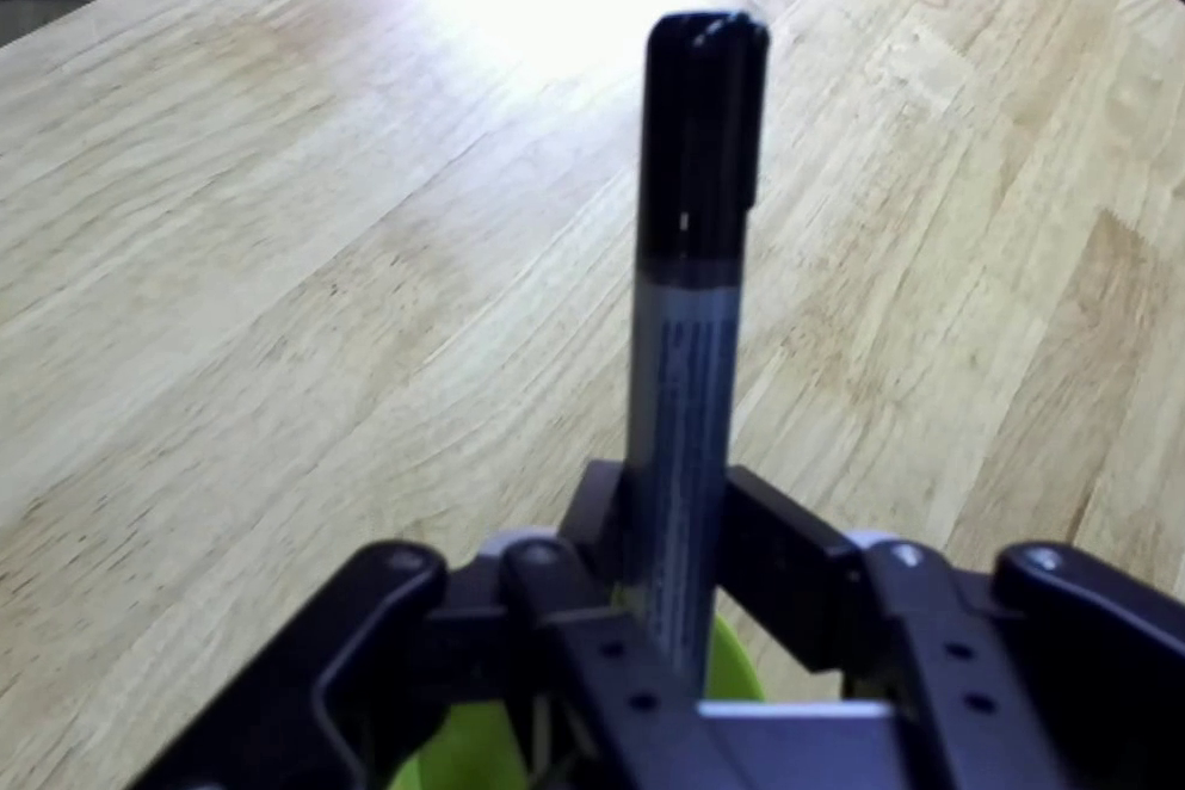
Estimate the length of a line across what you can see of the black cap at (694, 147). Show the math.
Physical size ≈ 1.8 cm
Edge pixels: (642, 144), (758, 151)
Size in pixels = √((758 - 642)² + (151 - 144)²) = 116 px
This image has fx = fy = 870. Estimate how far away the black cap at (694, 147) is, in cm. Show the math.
Depth = focal length × physical size / size in pixels = 870 × 1.8 / 116 = 13.5 cm
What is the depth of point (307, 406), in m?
0.296
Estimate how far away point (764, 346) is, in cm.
36.9
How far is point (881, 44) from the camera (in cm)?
48.3
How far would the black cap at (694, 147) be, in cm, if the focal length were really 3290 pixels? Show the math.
Depth = focal length × physical size / size in pixels = 3290 × 1.8 / 116 = 51.1 cm
